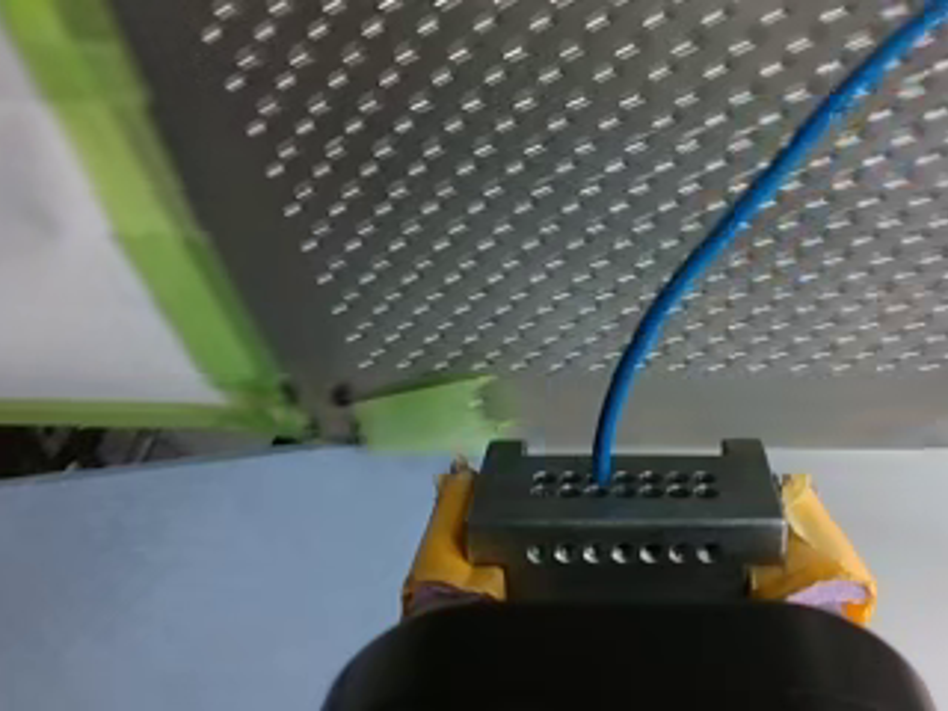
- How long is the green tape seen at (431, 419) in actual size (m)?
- roughly 0.077 m
